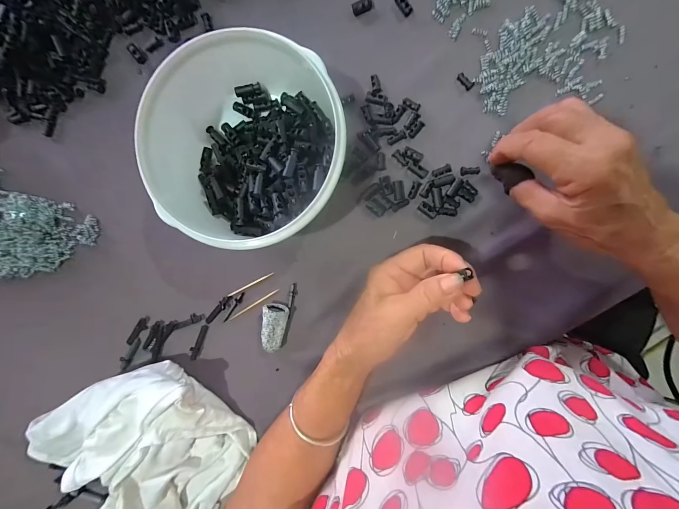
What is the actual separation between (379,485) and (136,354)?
277 millimetres

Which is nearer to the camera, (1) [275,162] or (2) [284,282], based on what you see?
(1) [275,162]

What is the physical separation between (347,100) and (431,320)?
22.8cm

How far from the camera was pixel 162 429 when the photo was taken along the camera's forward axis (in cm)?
27.7

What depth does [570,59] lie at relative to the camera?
26.8 cm

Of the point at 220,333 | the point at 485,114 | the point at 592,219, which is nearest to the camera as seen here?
the point at 592,219

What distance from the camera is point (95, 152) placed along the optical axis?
315 millimetres

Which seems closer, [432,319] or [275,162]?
[275,162]

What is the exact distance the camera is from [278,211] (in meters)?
0.248

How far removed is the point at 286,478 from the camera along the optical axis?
0.845ft

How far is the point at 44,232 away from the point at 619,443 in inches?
20.33

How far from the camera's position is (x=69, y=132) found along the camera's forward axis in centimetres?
32.0

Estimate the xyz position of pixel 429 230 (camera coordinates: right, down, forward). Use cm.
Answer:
(8.6, -2.3, 29.0)

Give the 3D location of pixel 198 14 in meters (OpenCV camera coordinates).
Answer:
(-0.140, -0.238, 0.301)

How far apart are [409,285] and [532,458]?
0.131 m

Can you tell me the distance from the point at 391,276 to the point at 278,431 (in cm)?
17.5

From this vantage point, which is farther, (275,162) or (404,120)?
(404,120)

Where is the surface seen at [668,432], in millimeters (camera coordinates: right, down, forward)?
(220, 119, 201)

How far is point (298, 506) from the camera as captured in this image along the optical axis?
0.269 metres

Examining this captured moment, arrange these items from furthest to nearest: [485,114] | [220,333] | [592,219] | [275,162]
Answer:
[220,333]
[485,114]
[275,162]
[592,219]

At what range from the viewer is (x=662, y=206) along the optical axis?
0.192m

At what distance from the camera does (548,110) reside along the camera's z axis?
215 millimetres
